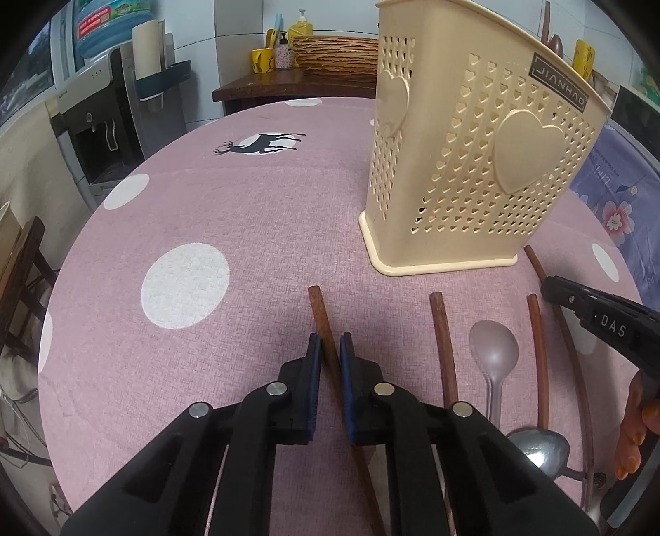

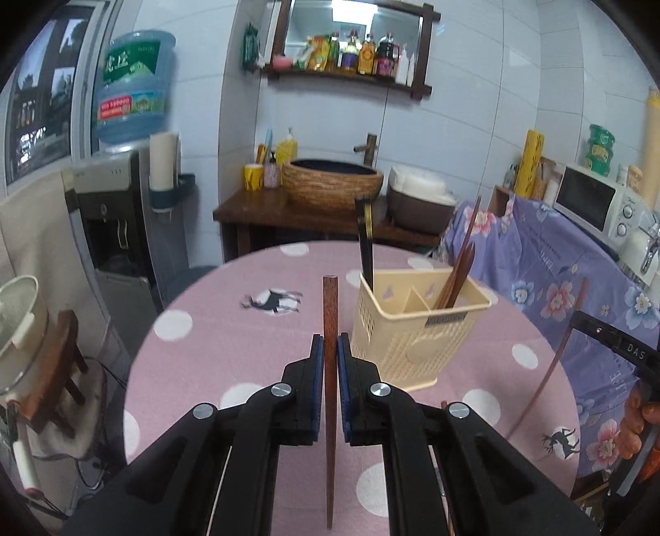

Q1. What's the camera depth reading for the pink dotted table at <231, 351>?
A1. 33.2 centimetres

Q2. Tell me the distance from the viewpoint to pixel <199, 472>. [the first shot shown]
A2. 4.2 centimetres

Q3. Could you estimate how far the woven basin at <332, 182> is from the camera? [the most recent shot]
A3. 75.5 centimetres

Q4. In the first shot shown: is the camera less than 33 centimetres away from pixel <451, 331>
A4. Yep

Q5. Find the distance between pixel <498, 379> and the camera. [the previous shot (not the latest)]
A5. 11.6 centimetres

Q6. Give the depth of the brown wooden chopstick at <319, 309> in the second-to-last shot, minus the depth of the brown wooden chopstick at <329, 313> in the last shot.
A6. 2.2 centimetres

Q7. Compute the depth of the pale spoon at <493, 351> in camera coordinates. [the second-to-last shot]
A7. 12.5 centimetres

